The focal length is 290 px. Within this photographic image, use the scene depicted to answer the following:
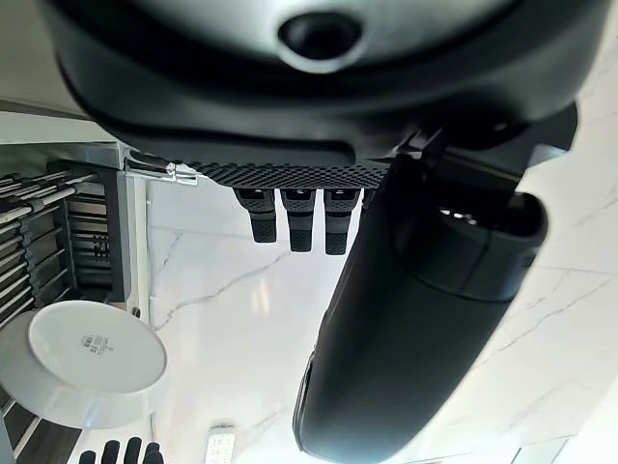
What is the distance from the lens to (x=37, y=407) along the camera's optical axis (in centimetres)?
26.2

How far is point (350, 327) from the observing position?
6.3 centimetres

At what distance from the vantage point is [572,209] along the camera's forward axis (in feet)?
2.305

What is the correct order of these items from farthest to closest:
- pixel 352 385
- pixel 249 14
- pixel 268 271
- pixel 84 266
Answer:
pixel 268 271
pixel 84 266
pixel 352 385
pixel 249 14

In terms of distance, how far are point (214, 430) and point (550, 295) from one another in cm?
101.8

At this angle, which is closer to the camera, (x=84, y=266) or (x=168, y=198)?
(x=84, y=266)

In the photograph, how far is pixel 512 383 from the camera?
913 millimetres

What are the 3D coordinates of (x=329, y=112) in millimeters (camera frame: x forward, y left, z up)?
(49, -1, 22)

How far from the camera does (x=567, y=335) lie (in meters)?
0.885

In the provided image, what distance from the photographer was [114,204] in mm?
422

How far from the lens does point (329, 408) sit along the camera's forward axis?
0.241 feet

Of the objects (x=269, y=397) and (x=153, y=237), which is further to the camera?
(x=269, y=397)

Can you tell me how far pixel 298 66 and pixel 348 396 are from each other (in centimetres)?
6.8

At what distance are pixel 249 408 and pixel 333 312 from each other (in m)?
0.961

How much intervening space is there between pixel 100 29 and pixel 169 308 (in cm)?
73.6

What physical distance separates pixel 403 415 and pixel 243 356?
2.640ft

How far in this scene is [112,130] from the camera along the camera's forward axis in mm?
57

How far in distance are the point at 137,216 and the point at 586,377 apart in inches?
56.47

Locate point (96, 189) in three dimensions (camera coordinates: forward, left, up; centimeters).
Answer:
(40.9, 31.4, 7.4)

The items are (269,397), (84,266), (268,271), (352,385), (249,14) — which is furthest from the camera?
(269,397)

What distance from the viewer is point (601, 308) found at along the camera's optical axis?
87.1 centimetres

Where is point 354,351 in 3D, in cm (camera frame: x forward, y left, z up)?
(6.3, -0.7, -2.3)

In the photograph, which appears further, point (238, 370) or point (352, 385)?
point (238, 370)
